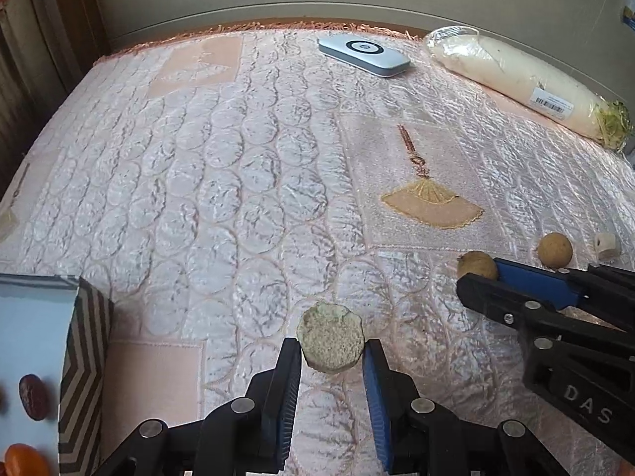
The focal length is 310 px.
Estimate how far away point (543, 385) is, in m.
0.078
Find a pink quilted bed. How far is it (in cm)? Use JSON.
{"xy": [235, 176], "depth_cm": 19.0}
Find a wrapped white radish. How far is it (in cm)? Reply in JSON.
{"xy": [528, 85], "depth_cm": 24.5}
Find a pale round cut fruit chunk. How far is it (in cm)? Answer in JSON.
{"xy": [330, 343], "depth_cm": 11.4}
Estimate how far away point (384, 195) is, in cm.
19.4
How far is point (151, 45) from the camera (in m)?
0.298
